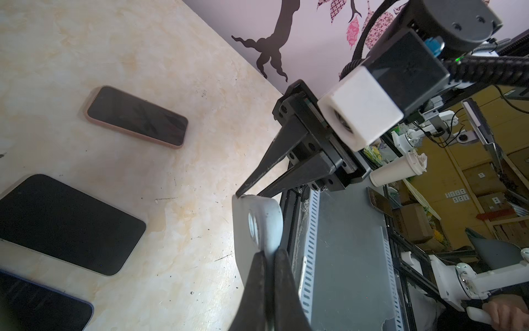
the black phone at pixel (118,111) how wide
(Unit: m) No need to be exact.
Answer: approximately 0.07 m
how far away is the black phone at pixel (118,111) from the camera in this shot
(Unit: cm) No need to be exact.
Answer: approximately 32 cm
